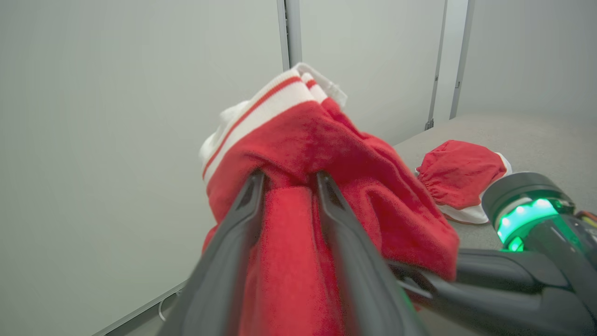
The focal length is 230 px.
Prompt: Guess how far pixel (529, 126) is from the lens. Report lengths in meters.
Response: About 0.794m.

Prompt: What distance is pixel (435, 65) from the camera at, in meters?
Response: About 1.287m.

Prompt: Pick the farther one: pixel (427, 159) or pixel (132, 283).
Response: Pixel (132, 283).

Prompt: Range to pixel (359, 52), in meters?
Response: About 0.866m.

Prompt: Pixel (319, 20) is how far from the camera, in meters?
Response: About 0.710m.

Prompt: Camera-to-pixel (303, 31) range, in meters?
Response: About 0.688m.

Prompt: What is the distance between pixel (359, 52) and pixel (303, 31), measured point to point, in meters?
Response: About 0.283m.

